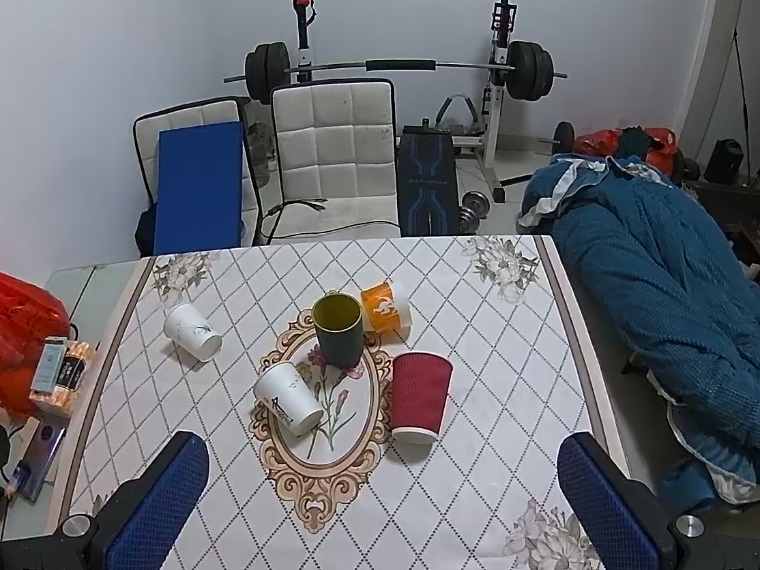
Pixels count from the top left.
the blue quilt at column 732, row 363 camera distance = 0.912 m.
longest side of the white cup at column 281, row 388 = 0.102 m.
the red cup at column 421, row 376 actual length = 0.121 m.
max dimension of the dark cup at column 338, row 314 = 0.117 m.
the red cup at column 421, row 376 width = 0.070 m.
